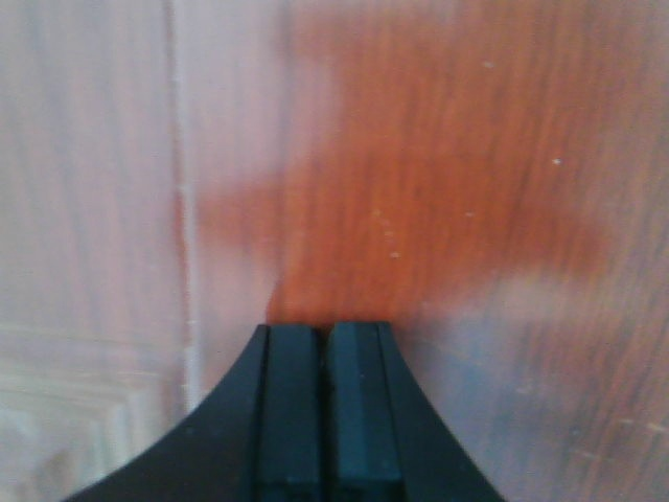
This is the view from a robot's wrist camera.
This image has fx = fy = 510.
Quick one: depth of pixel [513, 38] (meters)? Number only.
0.094
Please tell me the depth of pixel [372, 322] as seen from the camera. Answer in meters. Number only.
0.112
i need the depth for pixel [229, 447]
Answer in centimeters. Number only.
6.8
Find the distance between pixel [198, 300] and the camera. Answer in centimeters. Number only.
12.1
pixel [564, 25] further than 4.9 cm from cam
Yes.
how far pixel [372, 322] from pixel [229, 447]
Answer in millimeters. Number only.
50
